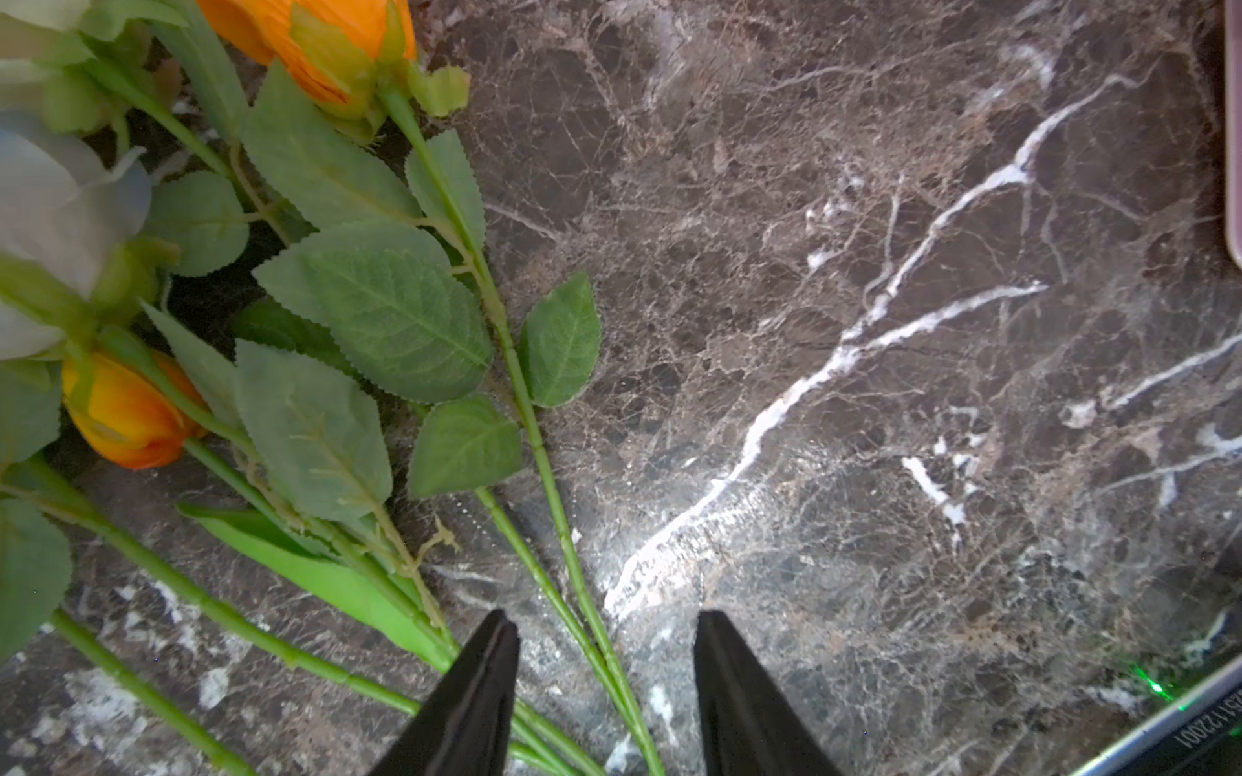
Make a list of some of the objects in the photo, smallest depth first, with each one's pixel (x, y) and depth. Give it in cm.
1. orange artificial flower: [332, 49]; 12.8 cm
2. orange artificial flower: [125, 419]; 14.0 cm

